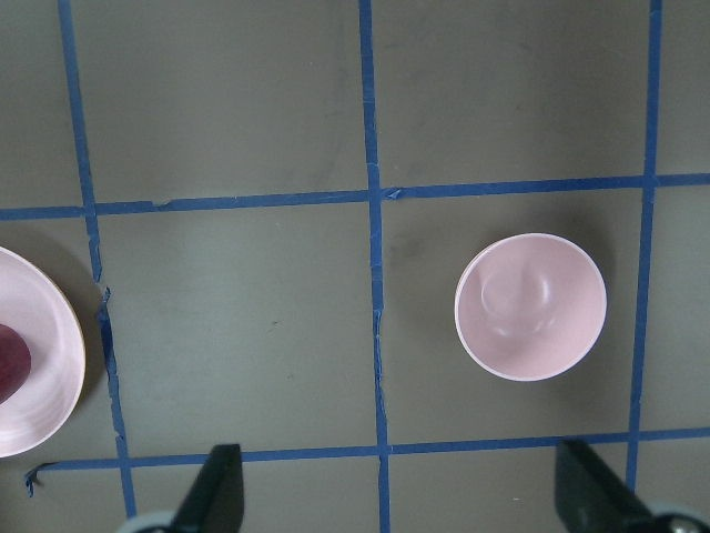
If this photo were cropped to just its right half, would most of the apple survive the crop?
No.

Of the gripper's left or right sides in the wrist camera view, which one lacks the apple?
Right.

